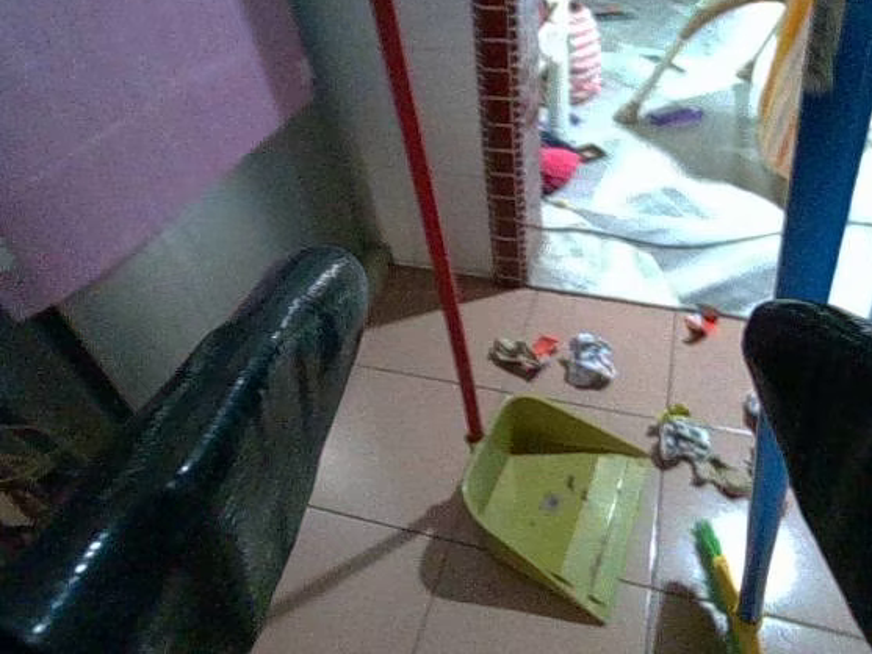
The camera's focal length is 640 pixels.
I need the width of the yellow-green plastic dustpan near (x=562, y=498). Tell me briefly. -> Somewhere near 26.5 centimeters.
how far away is the yellow-green plastic dustpan near (x=562, y=498) from the camera in this shot
Tell me briefly. -> About 98.4 centimeters.
